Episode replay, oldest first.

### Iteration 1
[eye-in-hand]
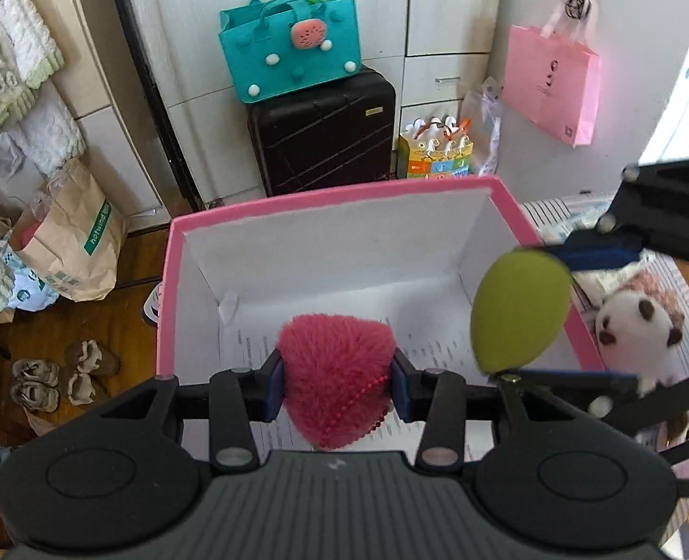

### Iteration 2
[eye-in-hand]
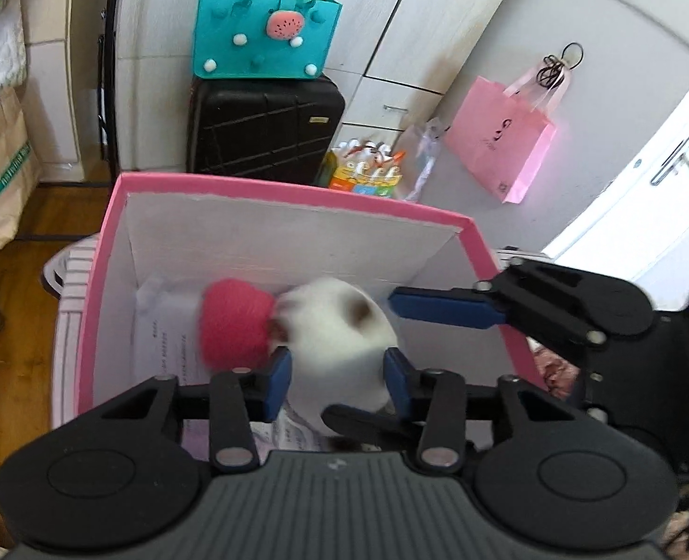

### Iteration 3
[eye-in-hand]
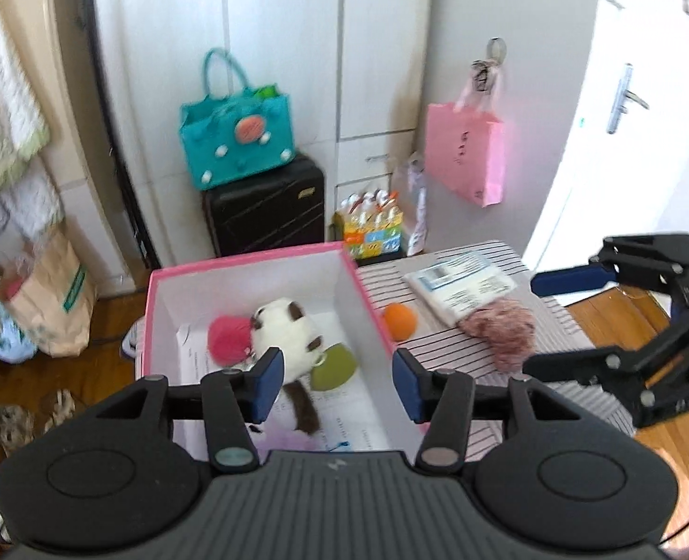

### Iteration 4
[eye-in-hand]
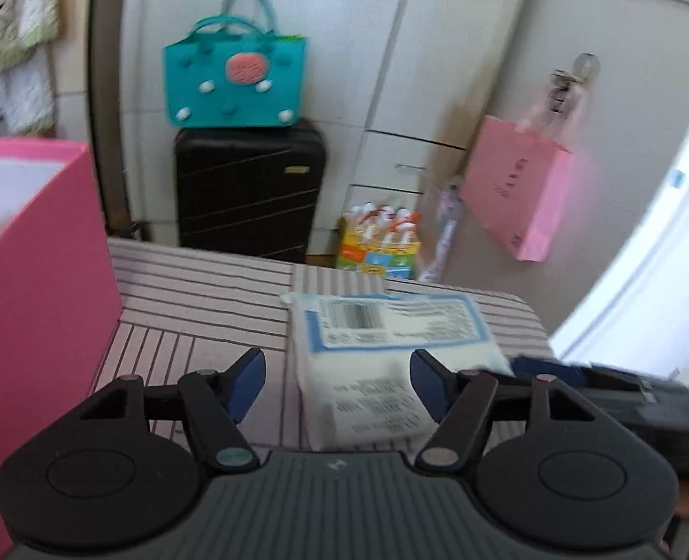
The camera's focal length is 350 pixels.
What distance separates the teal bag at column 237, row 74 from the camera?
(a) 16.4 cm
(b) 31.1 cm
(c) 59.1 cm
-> c
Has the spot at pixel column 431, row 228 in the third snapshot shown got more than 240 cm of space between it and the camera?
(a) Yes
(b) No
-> b
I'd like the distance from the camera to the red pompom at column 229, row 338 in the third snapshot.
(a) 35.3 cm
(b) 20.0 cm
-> a
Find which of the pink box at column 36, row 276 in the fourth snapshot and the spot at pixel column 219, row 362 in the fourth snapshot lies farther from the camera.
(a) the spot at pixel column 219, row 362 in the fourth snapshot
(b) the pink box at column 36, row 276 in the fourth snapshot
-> a
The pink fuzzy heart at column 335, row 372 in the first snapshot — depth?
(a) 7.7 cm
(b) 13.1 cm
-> b
